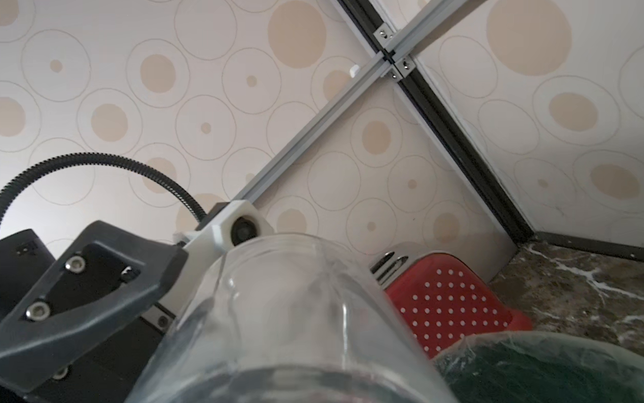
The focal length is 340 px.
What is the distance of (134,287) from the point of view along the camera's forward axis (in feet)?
0.36

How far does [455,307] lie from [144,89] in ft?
1.93

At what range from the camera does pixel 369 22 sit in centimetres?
63.7

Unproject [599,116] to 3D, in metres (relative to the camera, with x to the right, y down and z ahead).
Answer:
(0.337, -0.094, 0.462)

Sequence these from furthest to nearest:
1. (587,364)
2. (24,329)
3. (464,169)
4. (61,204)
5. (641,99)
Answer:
(464,169), (61,204), (641,99), (587,364), (24,329)

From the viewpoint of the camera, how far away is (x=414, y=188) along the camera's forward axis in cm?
69.7

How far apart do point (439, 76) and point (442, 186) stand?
193 millimetres

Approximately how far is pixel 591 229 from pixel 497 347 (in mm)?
492

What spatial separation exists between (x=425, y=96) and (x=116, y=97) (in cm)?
54.4

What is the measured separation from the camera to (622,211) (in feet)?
1.73

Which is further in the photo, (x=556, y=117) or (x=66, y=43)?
(x=66, y=43)

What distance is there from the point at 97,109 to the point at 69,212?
17.0 centimetres

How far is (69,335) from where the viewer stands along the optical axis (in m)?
0.11

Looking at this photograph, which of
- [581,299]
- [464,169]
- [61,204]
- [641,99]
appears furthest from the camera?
[464,169]

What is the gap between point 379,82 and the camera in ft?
2.21

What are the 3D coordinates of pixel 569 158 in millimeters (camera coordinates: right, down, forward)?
(356, -55, 538)

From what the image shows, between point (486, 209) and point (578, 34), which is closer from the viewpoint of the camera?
point (578, 34)

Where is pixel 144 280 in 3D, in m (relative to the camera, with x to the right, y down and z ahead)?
(-0.061, 0.025, 0.111)

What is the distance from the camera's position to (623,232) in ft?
1.79

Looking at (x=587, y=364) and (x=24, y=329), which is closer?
(x=24, y=329)

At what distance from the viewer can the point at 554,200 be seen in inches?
24.31

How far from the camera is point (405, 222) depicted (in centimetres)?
69.4

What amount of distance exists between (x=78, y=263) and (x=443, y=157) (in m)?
0.68
